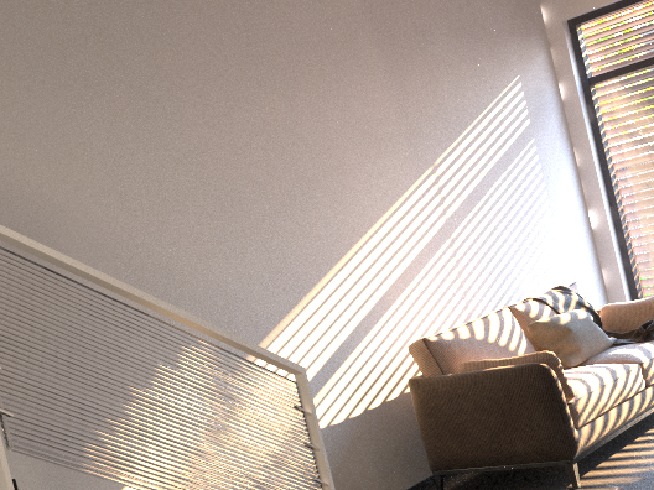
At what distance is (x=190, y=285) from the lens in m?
5.33

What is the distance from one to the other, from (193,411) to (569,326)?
144 inches

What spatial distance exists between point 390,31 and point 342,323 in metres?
2.11

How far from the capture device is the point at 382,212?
6.75 metres

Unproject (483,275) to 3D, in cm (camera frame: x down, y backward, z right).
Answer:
(21, -755, 107)

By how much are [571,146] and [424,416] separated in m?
3.65

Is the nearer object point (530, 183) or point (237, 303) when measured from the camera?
point (237, 303)

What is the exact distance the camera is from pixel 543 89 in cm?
884

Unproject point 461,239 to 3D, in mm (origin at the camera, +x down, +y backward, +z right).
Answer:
(-33, -7411, 895)

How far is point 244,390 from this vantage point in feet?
13.4

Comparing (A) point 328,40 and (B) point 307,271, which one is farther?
(A) point 328,40

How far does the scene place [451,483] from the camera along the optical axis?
21.4 ft

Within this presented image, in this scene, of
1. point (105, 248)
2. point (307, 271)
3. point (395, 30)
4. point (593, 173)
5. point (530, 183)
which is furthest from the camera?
point (593, 173)

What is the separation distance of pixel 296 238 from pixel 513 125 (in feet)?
9.44

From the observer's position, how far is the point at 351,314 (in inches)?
248

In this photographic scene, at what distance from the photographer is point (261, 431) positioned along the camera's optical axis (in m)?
4.12

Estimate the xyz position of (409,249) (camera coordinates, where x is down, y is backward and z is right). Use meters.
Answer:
(0.03, -6.90, 0.51)

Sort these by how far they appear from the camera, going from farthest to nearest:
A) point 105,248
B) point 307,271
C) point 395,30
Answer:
point 395,30
point 307,271
point 105,248

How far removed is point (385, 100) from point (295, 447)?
10.8ft

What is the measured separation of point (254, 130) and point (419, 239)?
5.08ft

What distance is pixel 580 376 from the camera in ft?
20.6

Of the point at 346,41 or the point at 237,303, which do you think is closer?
the point at 237,303

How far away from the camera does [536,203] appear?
8371 mm
